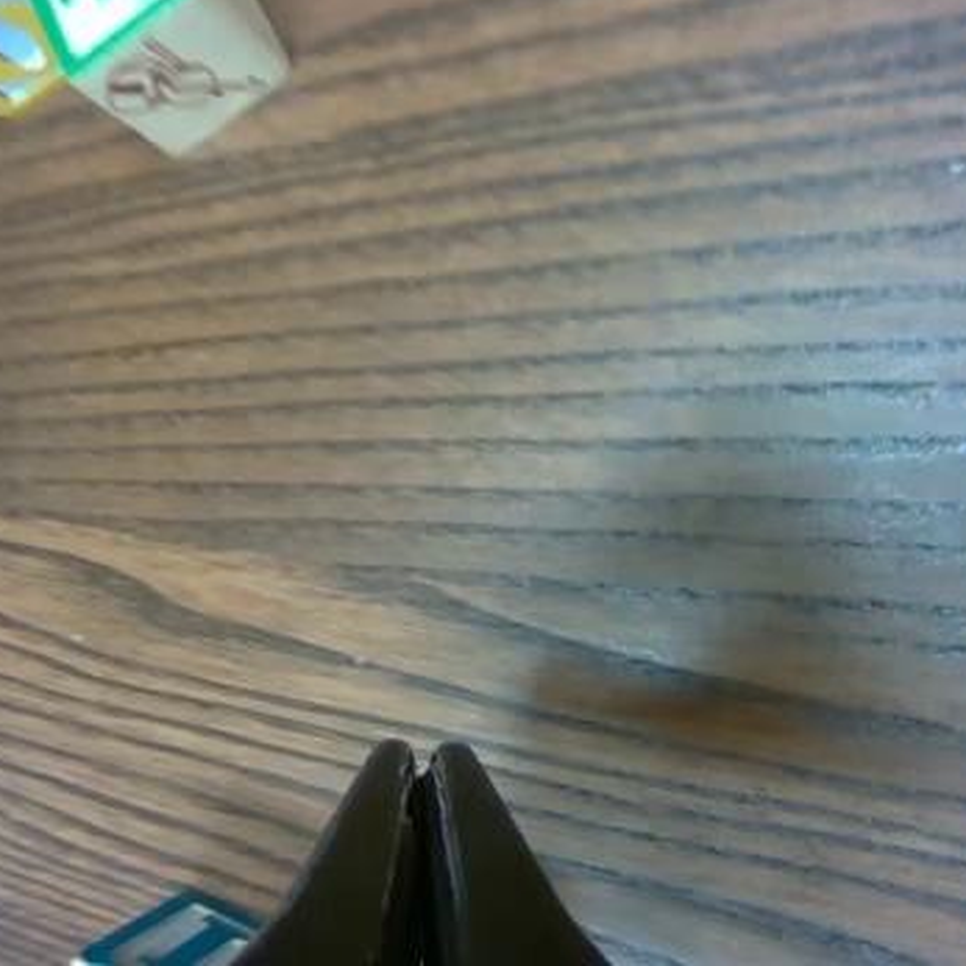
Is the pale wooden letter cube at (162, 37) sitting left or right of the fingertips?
Looks like left.
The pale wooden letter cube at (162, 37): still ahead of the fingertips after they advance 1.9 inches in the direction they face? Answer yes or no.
Yes
